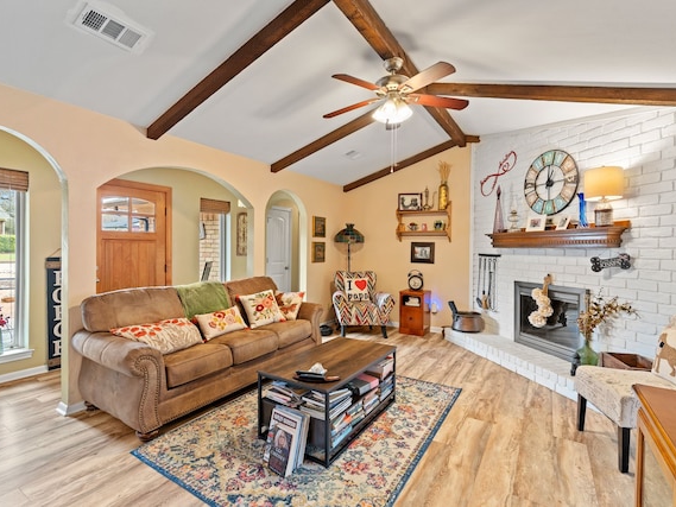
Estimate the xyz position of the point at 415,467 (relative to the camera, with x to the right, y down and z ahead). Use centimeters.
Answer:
(46, 128, 213)

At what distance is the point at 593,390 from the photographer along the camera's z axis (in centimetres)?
241

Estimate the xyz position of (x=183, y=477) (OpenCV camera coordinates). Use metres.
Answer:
(-0.87, 1.27, 1.97)

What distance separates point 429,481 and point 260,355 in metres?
1.73

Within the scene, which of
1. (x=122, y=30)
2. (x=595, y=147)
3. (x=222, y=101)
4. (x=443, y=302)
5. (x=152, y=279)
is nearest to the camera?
(x=122, y=30)

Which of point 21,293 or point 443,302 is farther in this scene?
point 443,302

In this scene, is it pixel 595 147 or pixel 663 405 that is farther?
pixel 595 147

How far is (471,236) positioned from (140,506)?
4833 millimetres

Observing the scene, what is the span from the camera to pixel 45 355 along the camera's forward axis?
3.55 metres

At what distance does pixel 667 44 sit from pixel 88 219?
4.02 m

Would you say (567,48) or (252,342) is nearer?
(567,48)

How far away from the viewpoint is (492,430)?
258 cm

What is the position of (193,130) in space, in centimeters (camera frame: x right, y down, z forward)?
(-138, -117, 332)

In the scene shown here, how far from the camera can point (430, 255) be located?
561cm

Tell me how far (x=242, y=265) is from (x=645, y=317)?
16.4 feet

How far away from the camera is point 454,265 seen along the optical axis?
5412mm

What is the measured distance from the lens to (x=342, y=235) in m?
5.85

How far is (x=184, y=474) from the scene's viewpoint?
6.58 feet

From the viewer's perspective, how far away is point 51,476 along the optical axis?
1.96 metres

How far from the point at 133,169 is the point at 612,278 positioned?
448 centimetres

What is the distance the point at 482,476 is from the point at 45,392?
3549mm

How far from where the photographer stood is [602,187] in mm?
3158

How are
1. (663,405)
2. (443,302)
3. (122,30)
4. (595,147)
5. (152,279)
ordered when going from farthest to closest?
1. (443,302)
2. (152,279)
3. (595,147)
4. (122,30)
5. (663,405)
